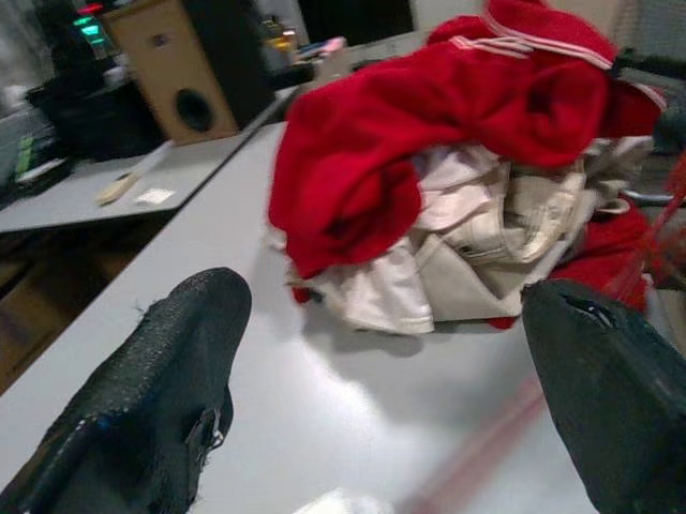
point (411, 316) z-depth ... 38.9 centimeters
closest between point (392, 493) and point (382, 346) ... Point (392, 493)
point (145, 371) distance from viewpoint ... 6.2 centimeters
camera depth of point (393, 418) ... 36.5 centimeters
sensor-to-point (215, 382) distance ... 8.0 centimeters
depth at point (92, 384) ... 6.0 centimeters
